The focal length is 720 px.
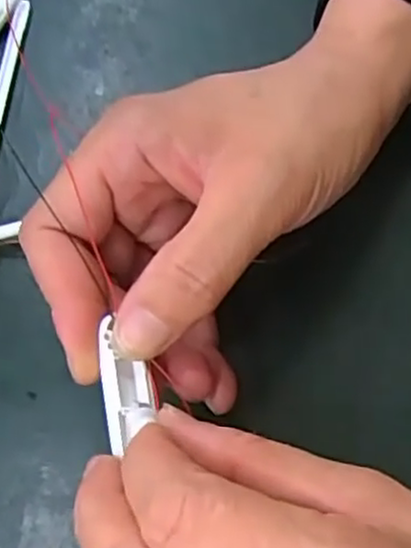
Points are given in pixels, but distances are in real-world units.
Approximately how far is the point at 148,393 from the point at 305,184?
74 millimetres

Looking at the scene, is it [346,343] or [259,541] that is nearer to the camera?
[259,541]

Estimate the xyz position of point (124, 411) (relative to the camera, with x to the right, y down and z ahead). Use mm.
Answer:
(-23, 39, 202)

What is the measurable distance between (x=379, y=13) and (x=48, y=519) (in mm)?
203

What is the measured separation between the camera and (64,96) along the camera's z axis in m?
0.304

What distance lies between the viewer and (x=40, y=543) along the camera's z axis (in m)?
0.248

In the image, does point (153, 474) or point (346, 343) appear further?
point (346, 343)

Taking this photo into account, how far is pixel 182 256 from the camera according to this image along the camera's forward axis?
0.647ft

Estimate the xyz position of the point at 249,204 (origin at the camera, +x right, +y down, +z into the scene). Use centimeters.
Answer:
(1.2, -1.9, 19.9)

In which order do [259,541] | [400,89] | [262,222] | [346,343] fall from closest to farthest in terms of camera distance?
[259,541] < [262,222] < [400,89] < [346,343]

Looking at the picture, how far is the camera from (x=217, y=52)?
31.5 cm

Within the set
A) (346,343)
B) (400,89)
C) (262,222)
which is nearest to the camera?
(262,222)

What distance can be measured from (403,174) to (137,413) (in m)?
0.150

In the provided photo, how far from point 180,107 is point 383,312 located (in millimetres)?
117

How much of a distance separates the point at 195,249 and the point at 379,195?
0.118m

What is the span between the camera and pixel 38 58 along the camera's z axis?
1.008 feet

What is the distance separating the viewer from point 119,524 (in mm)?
163

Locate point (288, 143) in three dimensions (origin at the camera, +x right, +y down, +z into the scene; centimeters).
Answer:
(2.4, -3.7, 20.7)

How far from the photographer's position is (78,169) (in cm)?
21.1

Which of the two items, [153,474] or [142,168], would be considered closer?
[153,474]

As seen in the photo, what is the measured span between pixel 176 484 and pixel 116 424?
0.053 meters

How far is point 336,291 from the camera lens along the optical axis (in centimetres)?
28.1

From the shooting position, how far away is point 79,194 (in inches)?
8.29
